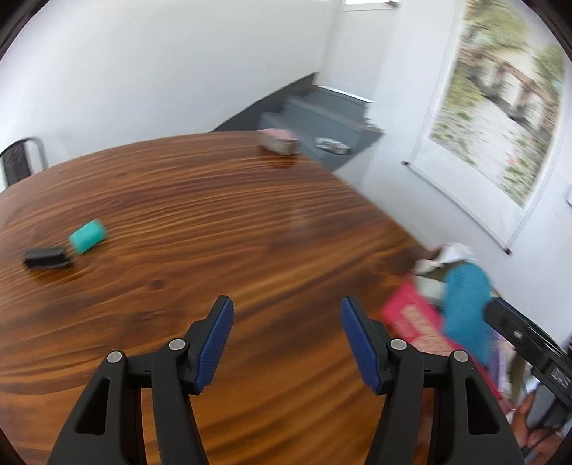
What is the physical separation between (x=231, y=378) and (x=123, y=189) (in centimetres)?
37.3

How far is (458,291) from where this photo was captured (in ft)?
0.57

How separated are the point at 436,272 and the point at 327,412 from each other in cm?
19.1

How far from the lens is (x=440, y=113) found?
0.90 meters

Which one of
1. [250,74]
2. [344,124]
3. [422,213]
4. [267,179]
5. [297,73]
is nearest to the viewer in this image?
[267,179]

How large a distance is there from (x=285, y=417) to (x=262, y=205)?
0.31 metres

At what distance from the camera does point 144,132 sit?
4.472 ft

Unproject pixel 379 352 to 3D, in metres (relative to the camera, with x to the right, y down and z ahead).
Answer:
(0.034, 0.043, 0.068)

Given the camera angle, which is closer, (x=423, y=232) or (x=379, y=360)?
(x=379, y=360)

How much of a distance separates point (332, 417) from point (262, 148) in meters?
0.60

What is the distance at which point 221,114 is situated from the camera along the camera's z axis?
1.62m

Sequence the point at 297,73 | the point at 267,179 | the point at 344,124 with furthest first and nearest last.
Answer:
1. the point at 297,73
2. the point at 344,124
3. the point at 267,179

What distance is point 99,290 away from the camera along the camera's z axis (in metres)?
0.19

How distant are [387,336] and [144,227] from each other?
1.053 feet

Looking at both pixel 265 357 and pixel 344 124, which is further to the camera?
pixel 344 124

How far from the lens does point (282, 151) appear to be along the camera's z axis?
22.43 inches

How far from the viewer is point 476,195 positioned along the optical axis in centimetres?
83.8

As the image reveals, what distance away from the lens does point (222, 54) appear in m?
1.27

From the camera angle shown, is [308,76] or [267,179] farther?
[308,76]

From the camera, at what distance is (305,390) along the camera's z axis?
16.9 centimetres

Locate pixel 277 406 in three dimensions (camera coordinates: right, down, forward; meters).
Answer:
(-0.007, 0.148, 0.153)

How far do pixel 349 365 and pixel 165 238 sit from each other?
0.887ft

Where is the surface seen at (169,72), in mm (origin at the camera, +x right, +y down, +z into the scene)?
(-826, -1164, 1175)
